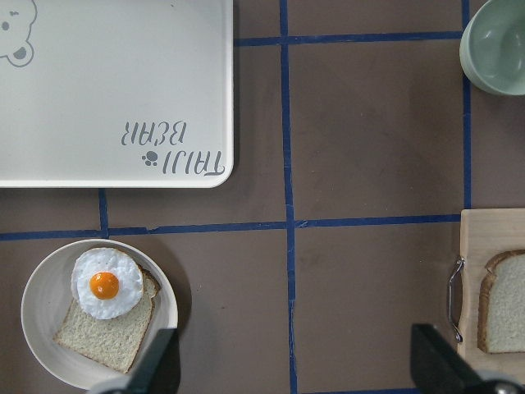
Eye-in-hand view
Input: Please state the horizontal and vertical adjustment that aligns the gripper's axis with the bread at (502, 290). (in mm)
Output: The gripper should go 293 mm to the right and 93 mm down.
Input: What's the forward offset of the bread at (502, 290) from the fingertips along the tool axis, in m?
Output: 0.318 m from the fingertips.
